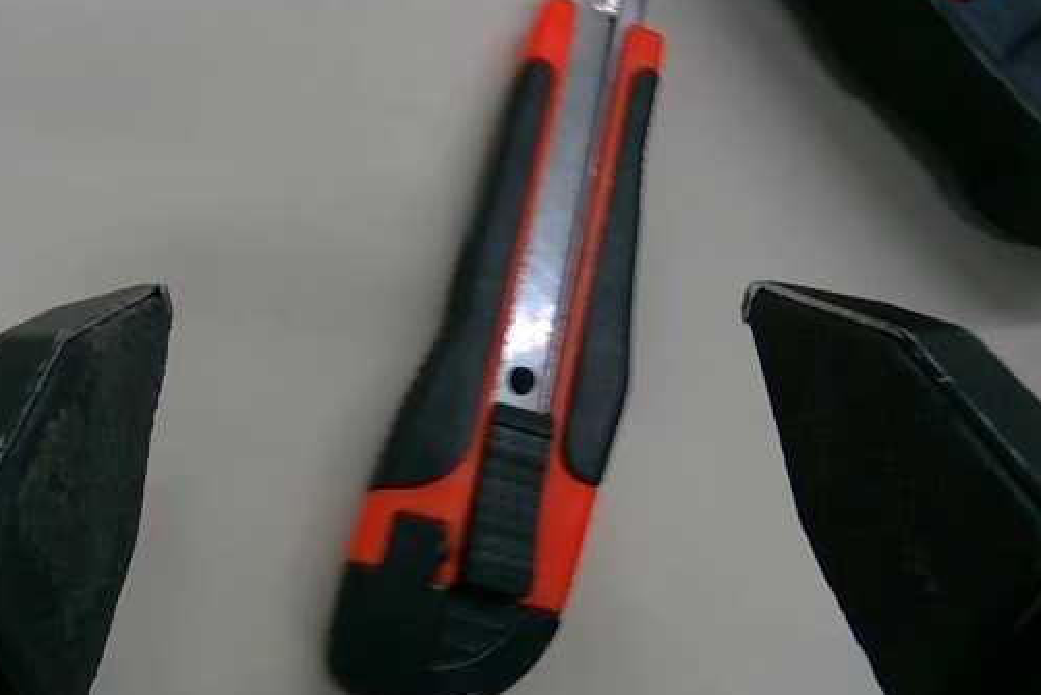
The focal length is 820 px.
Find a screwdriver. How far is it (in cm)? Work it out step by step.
Pixel: (473, 515)
Edges: (444, 313), (627, 367)
Apparent span = sqrt((627 - 444)**2 + (367 - 313)**2) = 191 px
True span ~ 3.4 cm
Distance from the camera = focal length * true span / apparent span = 820 * 3.4 / 191 = 14.6 cm
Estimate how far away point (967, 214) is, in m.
0.169
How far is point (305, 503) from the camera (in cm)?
13.6
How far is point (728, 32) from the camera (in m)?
0.173
